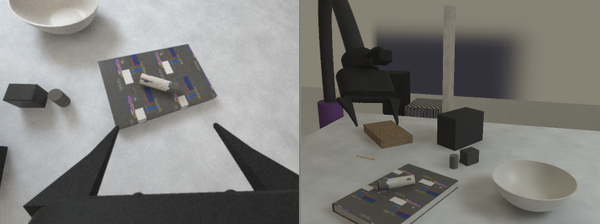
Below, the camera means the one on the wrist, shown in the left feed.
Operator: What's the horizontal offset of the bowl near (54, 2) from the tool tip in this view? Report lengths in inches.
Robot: Left by 8.7 inches
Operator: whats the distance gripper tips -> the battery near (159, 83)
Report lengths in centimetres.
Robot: 11.5 centimetres
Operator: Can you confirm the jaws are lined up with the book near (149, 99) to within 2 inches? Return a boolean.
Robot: True
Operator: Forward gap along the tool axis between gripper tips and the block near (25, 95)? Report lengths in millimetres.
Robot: 77 millimetres
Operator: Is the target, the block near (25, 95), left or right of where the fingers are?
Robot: Left
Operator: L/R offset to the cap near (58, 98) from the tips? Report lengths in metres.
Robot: Left by 0.148 metres
